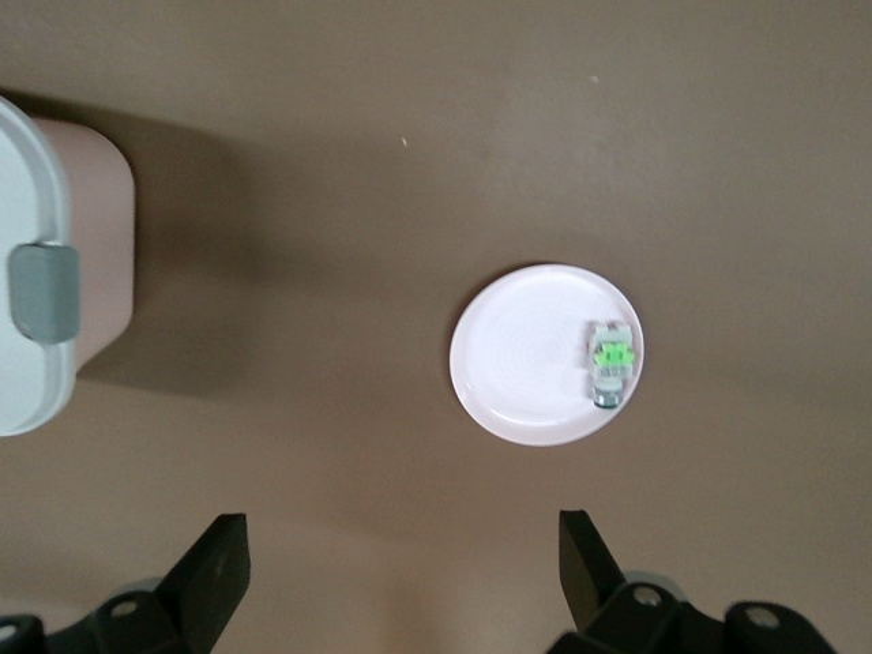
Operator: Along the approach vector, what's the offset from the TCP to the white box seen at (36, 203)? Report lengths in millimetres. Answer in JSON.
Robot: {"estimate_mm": 170}
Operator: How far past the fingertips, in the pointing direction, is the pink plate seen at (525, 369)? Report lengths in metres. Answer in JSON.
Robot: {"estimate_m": 0.354}
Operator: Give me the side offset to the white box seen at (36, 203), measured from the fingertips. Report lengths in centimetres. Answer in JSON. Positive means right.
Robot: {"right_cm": -23.2}
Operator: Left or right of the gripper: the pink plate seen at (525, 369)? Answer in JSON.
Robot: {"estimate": "right"}
